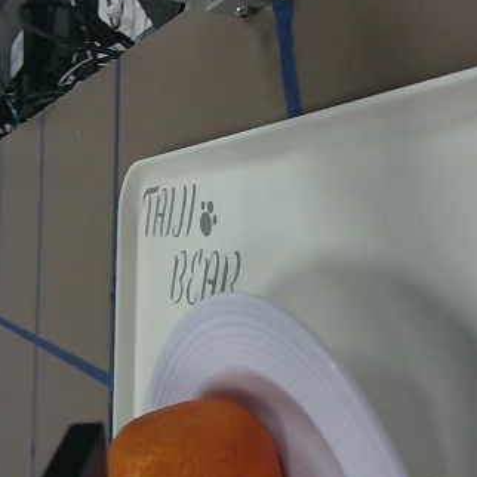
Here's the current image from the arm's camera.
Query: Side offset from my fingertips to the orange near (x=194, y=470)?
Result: About 3.3 cm to the left, I think.
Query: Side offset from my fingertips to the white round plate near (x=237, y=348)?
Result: About 1.8 cm to the left, I think.
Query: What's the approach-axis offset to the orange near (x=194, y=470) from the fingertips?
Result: Approx. 8.5 cm.
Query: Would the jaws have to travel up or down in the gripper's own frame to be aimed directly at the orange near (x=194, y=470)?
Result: It's down.
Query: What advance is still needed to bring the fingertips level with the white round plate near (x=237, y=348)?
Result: Close to 11.1 cm.
